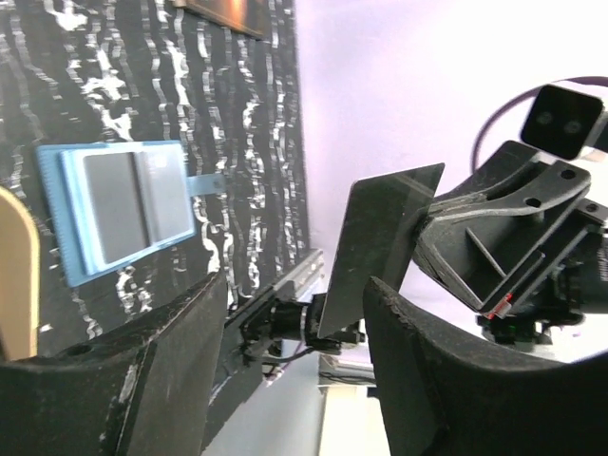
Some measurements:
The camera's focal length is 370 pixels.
The blue folding card holder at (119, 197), left of the hand or right of it? Answer: left
Does the TCP fall short of the blue folding card holder after 0.2 m along its heading? True or false? Answer: false
